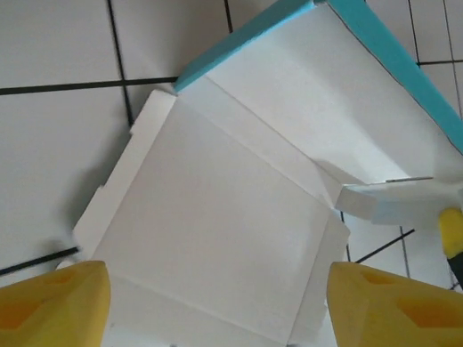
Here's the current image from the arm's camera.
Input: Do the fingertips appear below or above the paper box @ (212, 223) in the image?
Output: The fingertips appear below the paper box @ (212, 223) in the image.
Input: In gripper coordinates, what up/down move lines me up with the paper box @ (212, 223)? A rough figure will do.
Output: Go 10 cm down.
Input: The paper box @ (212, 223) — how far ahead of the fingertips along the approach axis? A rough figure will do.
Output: That'd be 15 cm.
